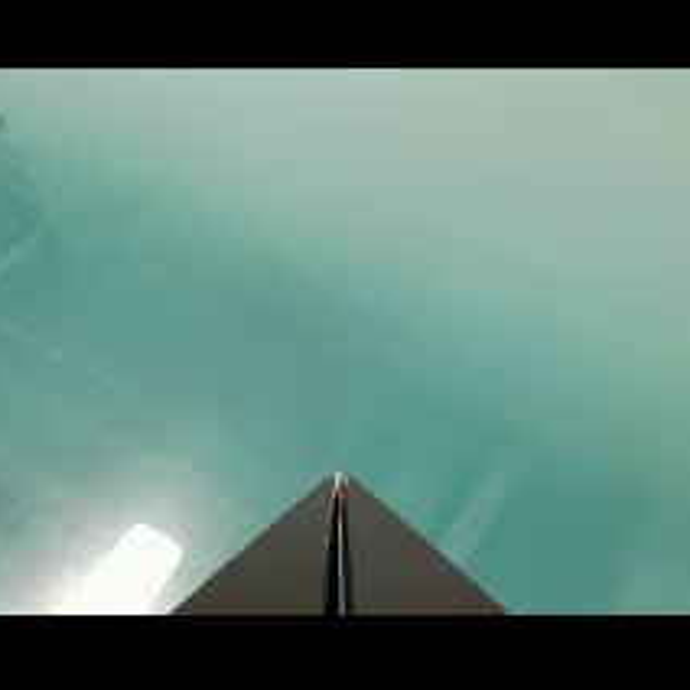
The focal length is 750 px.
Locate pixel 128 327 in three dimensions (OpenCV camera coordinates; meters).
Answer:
(-0.100, -0.008, 0.339)

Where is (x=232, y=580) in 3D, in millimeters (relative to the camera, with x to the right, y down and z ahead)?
(-17, 36, 110)

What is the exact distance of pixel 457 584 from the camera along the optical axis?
11.5 cm

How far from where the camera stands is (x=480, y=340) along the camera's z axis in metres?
0.340

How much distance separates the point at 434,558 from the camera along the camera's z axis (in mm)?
125

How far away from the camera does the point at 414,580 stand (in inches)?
4.51

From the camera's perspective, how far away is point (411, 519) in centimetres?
29.4

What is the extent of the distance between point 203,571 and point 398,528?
166mm

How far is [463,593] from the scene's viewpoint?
112 mm

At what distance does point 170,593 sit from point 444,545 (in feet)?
0.349

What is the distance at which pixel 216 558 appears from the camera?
283 mm

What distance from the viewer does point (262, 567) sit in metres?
0.117

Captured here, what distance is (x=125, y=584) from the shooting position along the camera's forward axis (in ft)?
0.908

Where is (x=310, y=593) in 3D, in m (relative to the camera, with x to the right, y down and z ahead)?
(-0.005, 0.037, 0.108)
